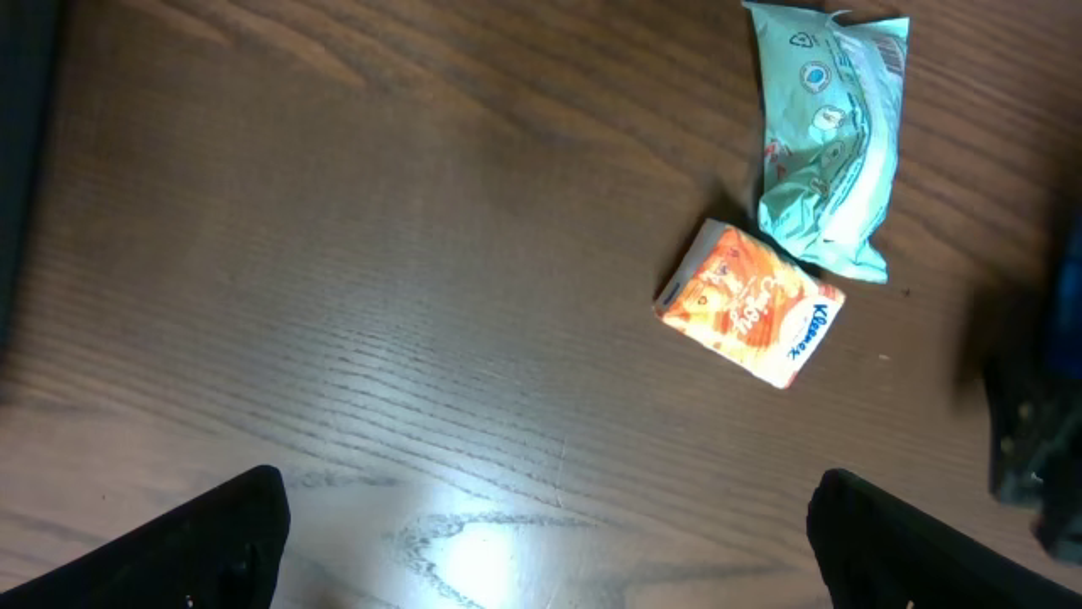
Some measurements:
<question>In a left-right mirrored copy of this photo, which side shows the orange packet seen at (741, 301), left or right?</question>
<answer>left</answer>
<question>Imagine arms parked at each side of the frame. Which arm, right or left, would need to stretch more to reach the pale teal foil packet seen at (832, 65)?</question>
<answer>left</answer>
